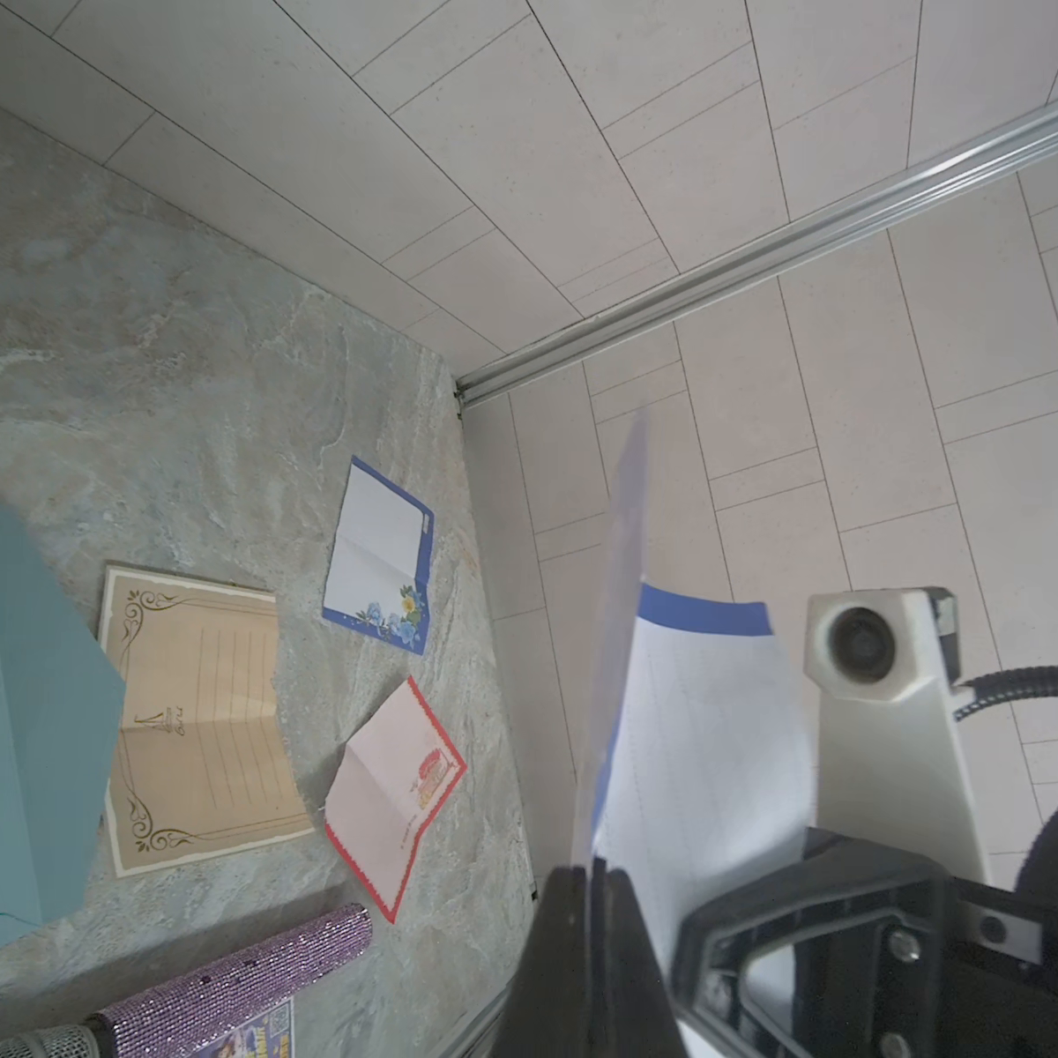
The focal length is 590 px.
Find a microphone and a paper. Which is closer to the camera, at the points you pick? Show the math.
Microphone: pixel (187, 1011), depth ≈ 33.5 cm
Paper: pixel (204, 795), depth ≈ 38.8 cm
Comparison: 33.5 < 38.8
Closer to the camera: microphone
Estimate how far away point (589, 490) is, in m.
0.767
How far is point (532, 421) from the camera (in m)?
0.801
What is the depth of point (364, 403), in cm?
62.3
